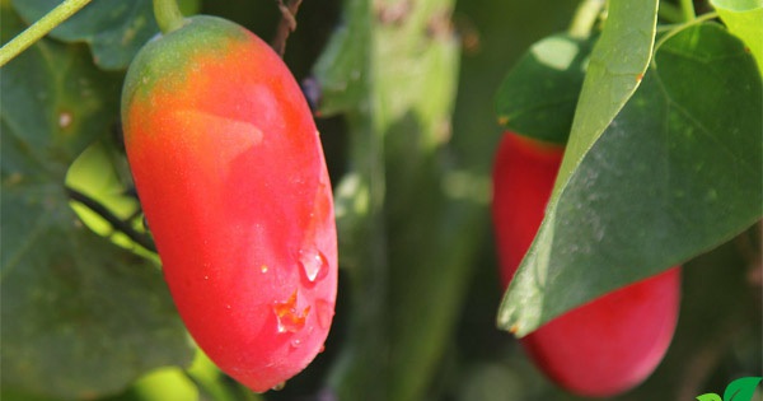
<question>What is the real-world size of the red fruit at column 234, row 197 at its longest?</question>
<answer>4.6cm</answer>
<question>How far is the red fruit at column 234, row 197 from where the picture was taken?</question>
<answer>22.8cm</answer>
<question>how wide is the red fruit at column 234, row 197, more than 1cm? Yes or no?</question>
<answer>yes</answer>
